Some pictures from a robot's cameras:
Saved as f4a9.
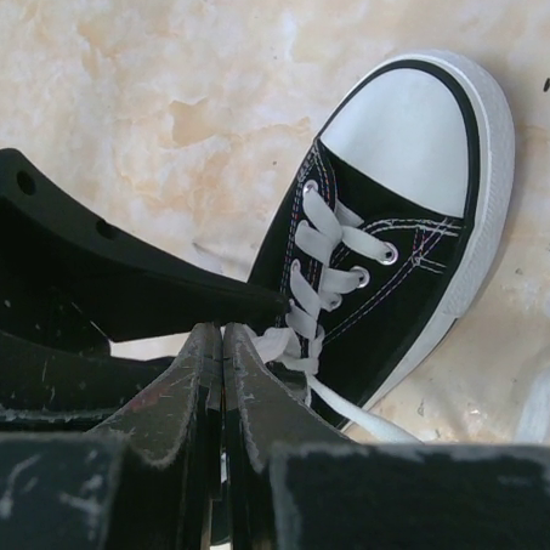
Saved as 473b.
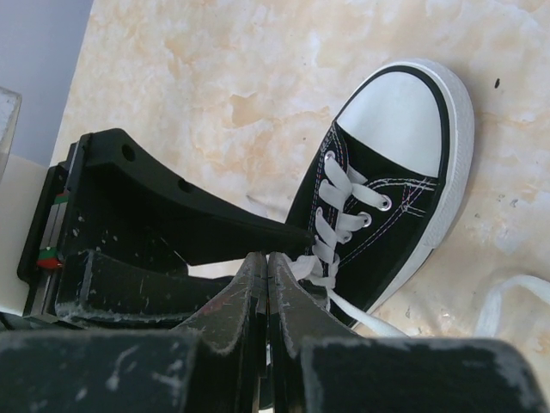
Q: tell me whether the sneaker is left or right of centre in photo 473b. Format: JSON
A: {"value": "right"}
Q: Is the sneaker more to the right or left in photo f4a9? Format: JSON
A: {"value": "right"}
